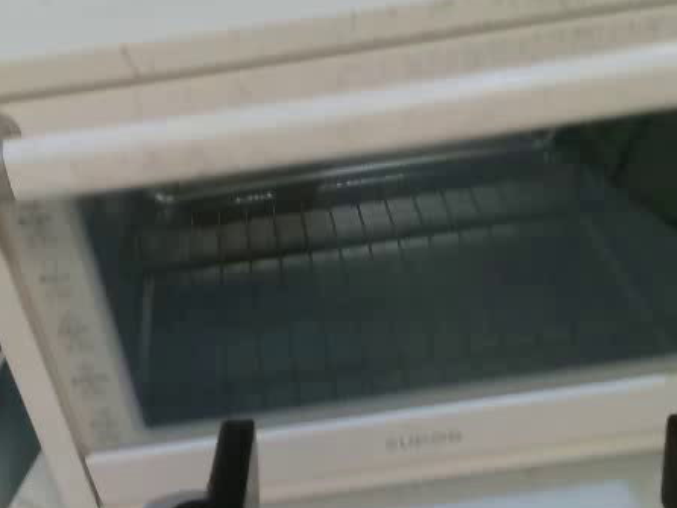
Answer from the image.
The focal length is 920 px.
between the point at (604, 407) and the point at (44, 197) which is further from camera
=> the point at (604, 407)
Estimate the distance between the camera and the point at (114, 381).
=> about 46.9 centimeters
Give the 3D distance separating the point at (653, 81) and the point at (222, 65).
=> about 17.5 centimeters
